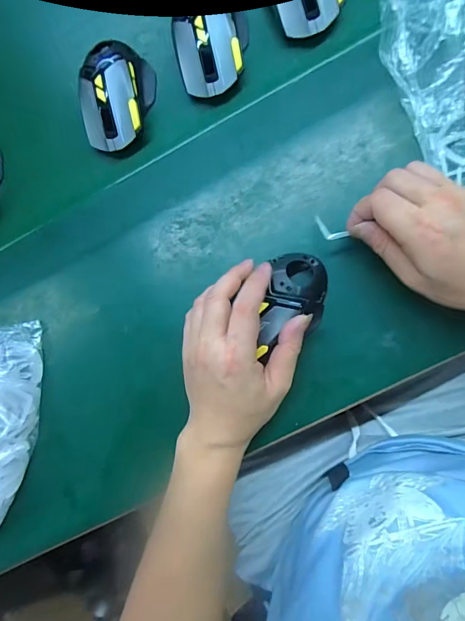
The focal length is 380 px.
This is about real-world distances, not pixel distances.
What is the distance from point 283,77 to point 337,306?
237 millimetres

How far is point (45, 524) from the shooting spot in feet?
1.270

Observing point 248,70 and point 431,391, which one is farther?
point 431,391

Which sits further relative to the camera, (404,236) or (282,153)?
(282,153)

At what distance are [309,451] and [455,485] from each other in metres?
0.172

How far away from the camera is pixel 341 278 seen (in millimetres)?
360

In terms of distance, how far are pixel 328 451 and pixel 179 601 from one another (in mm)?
225

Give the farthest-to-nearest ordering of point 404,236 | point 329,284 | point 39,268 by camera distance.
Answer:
point 39,268
point 329,284
point 404,236

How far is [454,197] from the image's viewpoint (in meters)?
0.280

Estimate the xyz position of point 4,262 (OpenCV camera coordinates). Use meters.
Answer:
(-0.239, -0.051, 0.404)

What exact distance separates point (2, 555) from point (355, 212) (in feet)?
1.587

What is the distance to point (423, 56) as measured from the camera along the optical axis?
33.4 cm

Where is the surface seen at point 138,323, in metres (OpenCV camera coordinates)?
(-0.095, 0.013, 0.389)

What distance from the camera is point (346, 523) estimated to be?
33.8cm

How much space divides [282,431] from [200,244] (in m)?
0.194

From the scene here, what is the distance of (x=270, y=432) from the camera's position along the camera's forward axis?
0.354m

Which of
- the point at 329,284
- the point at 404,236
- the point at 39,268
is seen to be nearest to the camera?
the point at 404,236

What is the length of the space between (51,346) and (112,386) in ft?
0.253

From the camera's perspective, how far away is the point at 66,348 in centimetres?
39.7

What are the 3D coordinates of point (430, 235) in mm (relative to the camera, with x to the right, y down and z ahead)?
(143, -54, 278)

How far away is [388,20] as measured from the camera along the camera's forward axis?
33.7cm

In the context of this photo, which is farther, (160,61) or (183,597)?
(160,61)

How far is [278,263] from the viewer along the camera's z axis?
34.1 centimetres
